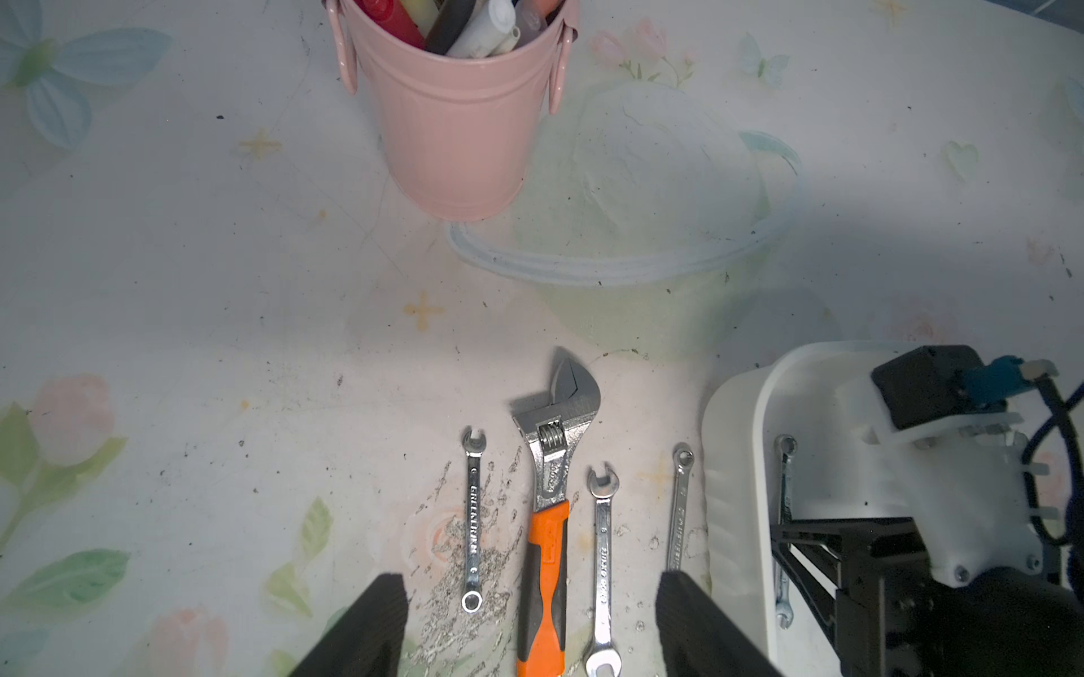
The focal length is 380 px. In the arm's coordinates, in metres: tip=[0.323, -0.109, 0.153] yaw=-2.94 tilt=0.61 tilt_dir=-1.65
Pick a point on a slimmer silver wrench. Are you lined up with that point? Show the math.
Slimmer silver wrench: at (472, 445)
Going straight down, the gripper lands at: (486, 477)
Error right in the image ~ -0.009 m
Error up in the image ~ 0.018 m
Image right, in the arm's axes = (cos(yaw), sin(yaw)) = (cos(-2.94), sin(-2.94)) = (-0.980, -0.200)
Image up, in the arm's axes = (-sin(yaw), cos(yaw)) = (0.200, -0.980)
Move = error right * image right + error up * image up = -0.009 * (-0.980, -0.200) + 0.018 * (0.200, -0.980) = (0.012, -0.016) m
New position = tip + move = (0.323, -0.109) + (0.012, -0.016) = (0.335, -0.125) m
Distance to move = sqrt(0.012**2 + (-0.016)**2) = 0.02000 m
Lined up (within 0.02 m)? 0.02000 >= 0.02, so no
